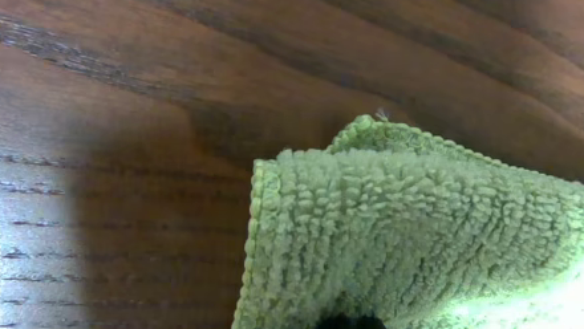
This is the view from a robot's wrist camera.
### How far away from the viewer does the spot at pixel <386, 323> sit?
About 0.090 meters from the camera.

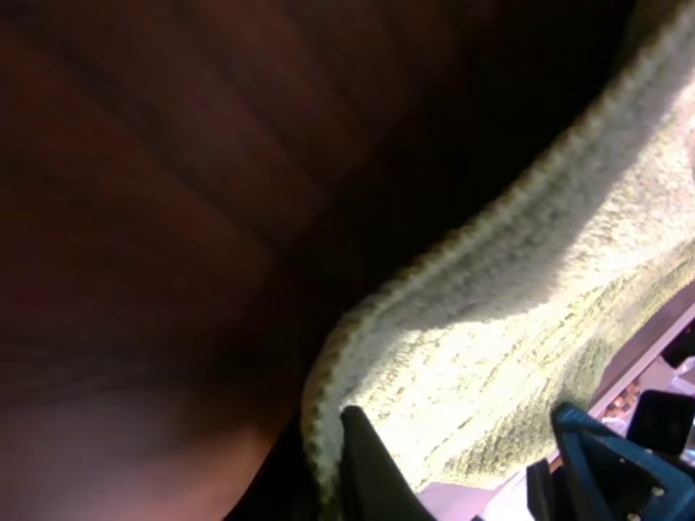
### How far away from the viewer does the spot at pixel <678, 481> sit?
About 0.257 meters from the camera.

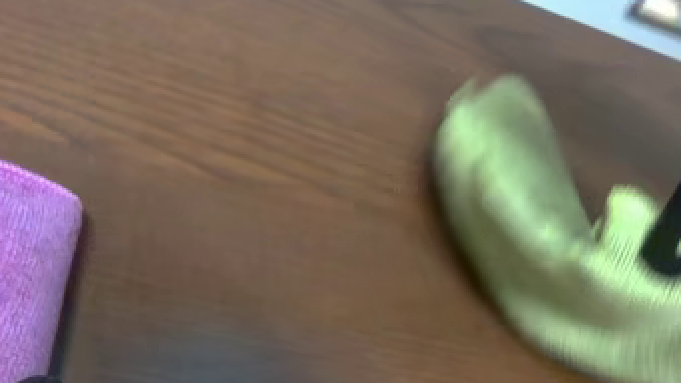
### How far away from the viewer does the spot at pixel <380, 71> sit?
About 0.488 meters from the camera.

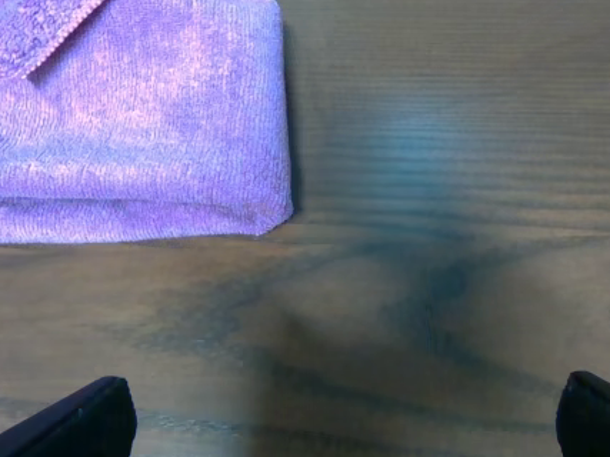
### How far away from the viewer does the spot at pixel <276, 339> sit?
About 0.197 meters from the camera.

